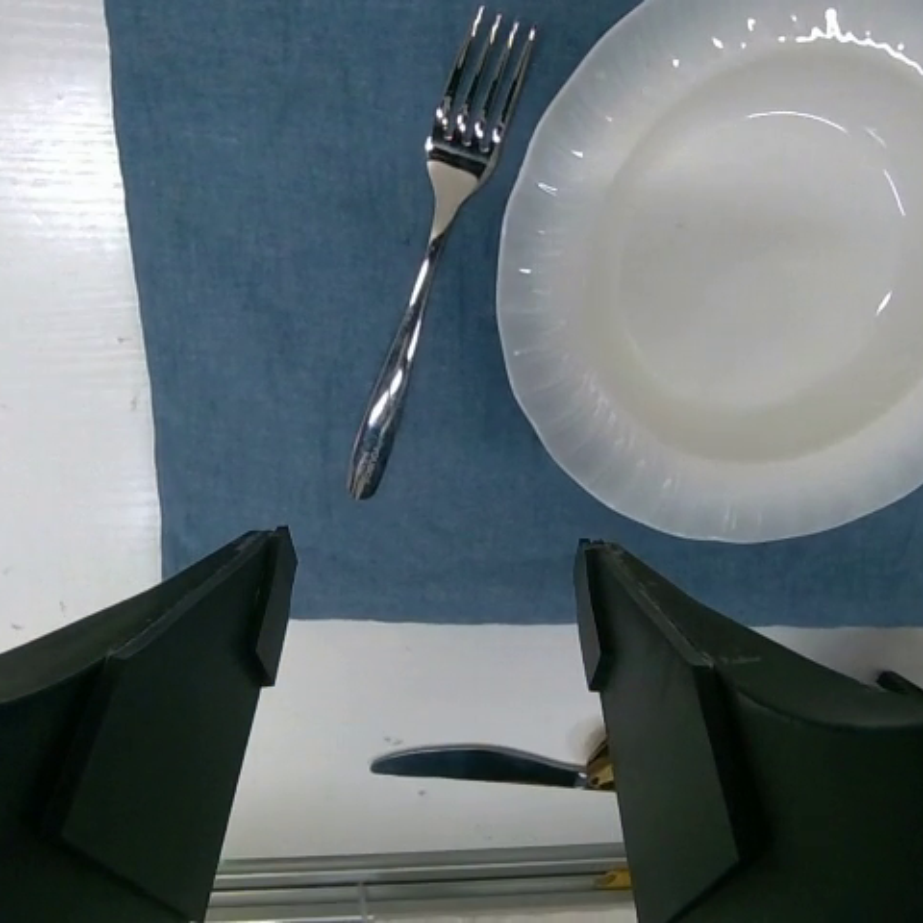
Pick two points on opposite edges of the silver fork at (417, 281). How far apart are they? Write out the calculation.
True span ~ 18.1 cm
Edges: (348, 489), (498, 38)
Apparent span = sqrt((498 - 348)**2 + (489 - 38)**2) = 475 px
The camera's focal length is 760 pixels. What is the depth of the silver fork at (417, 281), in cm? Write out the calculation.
Distance = focal length * true span / apparent span = 760 * 18.1 / 475 = 29.0 cm
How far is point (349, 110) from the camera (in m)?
0.263
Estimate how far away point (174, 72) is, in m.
0.256
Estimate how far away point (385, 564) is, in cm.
34.1
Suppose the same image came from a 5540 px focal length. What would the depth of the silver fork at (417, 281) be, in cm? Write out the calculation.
Distance = focal length * true span / apparent span = 5540 * 18.1 / 475 = 211.1 cm
